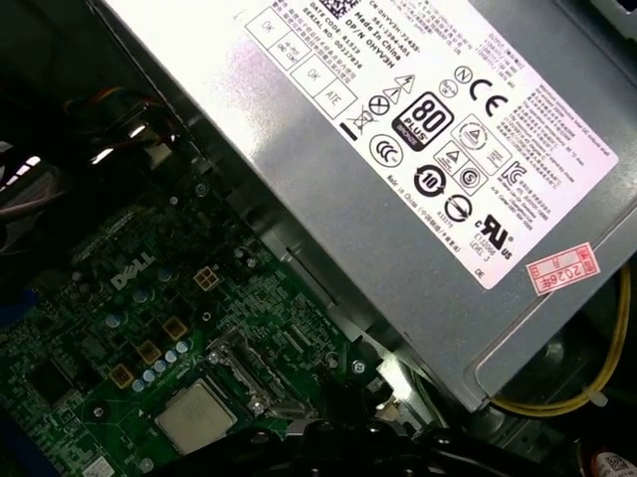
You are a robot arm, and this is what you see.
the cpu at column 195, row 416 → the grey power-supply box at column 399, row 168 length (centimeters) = 18
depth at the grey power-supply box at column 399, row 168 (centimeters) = 8
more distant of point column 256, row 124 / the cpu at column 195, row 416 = cpu at column 195, row 416
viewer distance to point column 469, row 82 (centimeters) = 9
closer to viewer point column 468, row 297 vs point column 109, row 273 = point column 468, row 297
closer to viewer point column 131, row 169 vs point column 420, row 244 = point column 420, row 244
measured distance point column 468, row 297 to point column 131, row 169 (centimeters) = 17
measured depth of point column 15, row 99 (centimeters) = 13
